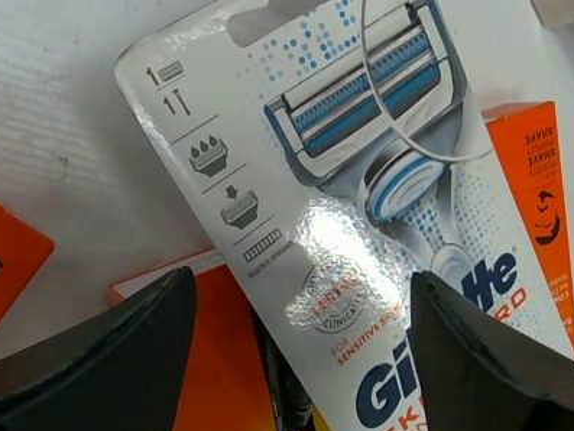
Tell which is farther away: the spot at pixel <287, 272> or the spot at pixel <555, 355>. Use a full sentence.

Between the spot at pixel <287, 272> and the spot at pixel <555, 355>, the one lying at greater depth is the spot at pixel <287, 272>.

Tell me the depth offset from the spot at pixel <246, 204> to the spot at pixel <165, 223>. In mm, please. Use a full sentence.

Compared with the spot at pixel <246, 204>, the spot at pixel <165, 223> is farther from the lens by 36 mm.

Tell me if the spot at pixel <396, 29> is nearer to the camera than 400 mm. Return a boolean.

true

distance camera the spot at pixel <166, 376>
In mm, please. Use a full sentence.

From the viewpoint of this photo, the spot at pixel <166, 376> is 124 mm away.

How far away does the spot at pixel <117, 70> sit from the point where this was shot? In mm, please. Use a full sentence.

From the lens, the spot at pixel <117, 70> is about 133 mm away.

Estimate, in the real 3D scene, the distance from the spot at pixel <555, 355> to the spot at pixel <287, 272>. In mm, please. Use a full sentence.

Measured point to point, the spot at pixel <555, 355> and the spot at pixel <287, 272> are 84 mm apart.

